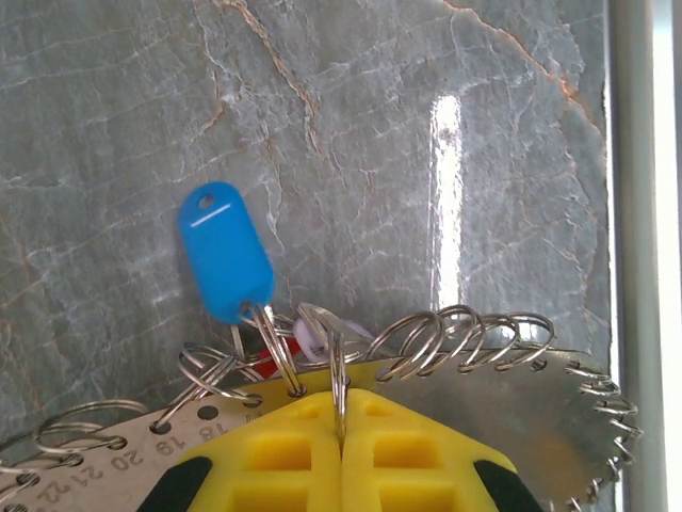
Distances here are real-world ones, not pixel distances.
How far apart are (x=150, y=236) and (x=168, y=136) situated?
0.111 feet

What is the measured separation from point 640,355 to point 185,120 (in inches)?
7.43

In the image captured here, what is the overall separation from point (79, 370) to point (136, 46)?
108mm

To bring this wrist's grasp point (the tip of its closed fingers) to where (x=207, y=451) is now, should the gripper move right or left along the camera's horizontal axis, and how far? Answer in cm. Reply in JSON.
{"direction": "left", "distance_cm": 2.2}

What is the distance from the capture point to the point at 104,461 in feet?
0.353

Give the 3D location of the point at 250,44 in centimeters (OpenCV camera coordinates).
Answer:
(-2.9, -7.3, 14.2)

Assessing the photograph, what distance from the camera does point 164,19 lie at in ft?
0.457

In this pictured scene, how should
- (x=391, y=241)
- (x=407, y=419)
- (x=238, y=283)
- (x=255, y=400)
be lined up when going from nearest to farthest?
(x=407, y=419) → (x=255, y=400) → (x=238, y=283) → (x=391, y=241)

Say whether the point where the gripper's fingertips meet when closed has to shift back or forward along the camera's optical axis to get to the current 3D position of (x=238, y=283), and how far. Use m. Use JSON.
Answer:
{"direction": "forward", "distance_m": 0.032}

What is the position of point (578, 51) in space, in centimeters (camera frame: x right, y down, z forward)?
(9.2, -7.8, 15.7)

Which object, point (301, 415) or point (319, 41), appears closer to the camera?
point (301, 415)

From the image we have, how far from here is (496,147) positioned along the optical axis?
0.152 metres

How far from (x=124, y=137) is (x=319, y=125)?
2.54 inches

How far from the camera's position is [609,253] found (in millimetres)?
156

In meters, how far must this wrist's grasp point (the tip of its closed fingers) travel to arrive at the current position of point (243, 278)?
0.052

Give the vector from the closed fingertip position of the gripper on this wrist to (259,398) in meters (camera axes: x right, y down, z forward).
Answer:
(-0.020, 0.000, 0.011)

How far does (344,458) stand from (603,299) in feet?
0.443

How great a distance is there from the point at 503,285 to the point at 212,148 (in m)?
0.112

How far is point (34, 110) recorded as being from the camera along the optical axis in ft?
0.438

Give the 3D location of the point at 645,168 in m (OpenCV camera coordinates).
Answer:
(0.121, -0.035, 0.162)

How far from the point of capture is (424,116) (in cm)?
14.9

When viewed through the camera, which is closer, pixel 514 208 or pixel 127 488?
pixel 127 488

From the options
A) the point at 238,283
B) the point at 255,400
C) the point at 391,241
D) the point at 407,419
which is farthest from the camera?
the point at 391,241

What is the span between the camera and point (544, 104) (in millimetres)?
155

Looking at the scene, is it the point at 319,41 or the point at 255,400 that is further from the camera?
the point at 319,41

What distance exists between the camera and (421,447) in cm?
7.1

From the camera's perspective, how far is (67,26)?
0.136 meters
